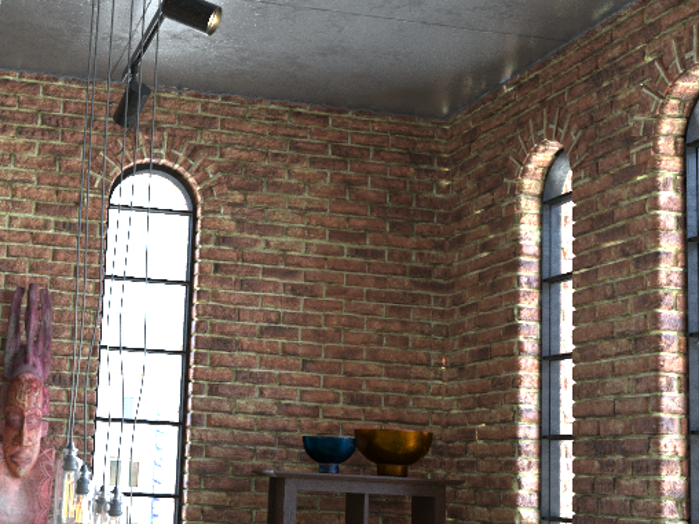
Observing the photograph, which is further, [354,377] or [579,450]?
[354,377]

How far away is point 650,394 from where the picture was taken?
161 inches

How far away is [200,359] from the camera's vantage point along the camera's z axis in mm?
5174

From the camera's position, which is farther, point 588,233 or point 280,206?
point 280,206

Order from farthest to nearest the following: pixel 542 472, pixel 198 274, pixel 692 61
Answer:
pixel 198 274, pixel 542 472, pixel 692 61

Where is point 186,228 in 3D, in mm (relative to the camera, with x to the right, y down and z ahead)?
(-725, -148, 5375)

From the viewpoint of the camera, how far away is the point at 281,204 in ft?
17.8

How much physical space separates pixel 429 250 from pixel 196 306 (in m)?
1.12

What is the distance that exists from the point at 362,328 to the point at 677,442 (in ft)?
5.72

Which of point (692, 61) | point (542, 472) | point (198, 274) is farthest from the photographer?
point (198, 274)

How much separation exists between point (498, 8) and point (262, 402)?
6.30 ft

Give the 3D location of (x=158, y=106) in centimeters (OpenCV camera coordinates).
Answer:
(-84, -69, 529)

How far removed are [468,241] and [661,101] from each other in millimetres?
1429

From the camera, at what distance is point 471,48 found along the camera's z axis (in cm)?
485

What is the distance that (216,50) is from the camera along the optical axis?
486 cm

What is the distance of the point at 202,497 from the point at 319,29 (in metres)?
1.99

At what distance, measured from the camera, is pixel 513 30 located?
15.3 feet

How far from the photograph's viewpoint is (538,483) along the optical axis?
16.0 ft

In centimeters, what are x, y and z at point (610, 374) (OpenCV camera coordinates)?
(87, 38, 429)

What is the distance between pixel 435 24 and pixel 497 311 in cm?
125

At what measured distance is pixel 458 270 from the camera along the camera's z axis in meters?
5.49

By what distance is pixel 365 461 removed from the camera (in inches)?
211
